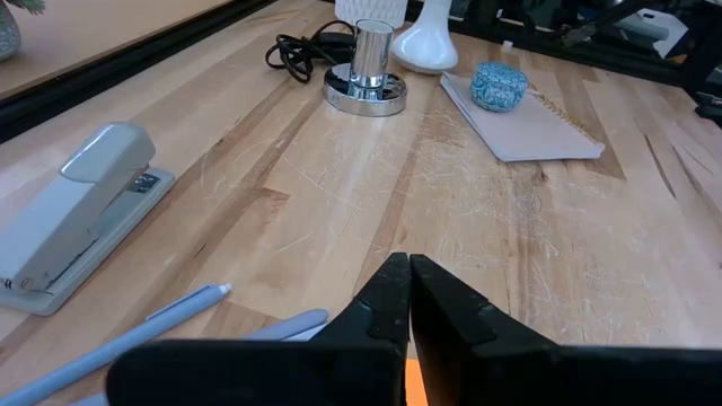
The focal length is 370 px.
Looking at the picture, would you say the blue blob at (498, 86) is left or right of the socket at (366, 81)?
right

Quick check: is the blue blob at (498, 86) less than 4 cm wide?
no

